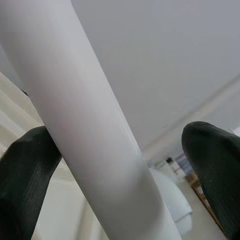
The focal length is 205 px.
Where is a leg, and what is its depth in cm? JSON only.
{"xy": [88, 125], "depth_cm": 7.3}
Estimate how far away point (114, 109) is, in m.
0.079
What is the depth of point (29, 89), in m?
0.073
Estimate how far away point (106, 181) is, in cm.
7.6
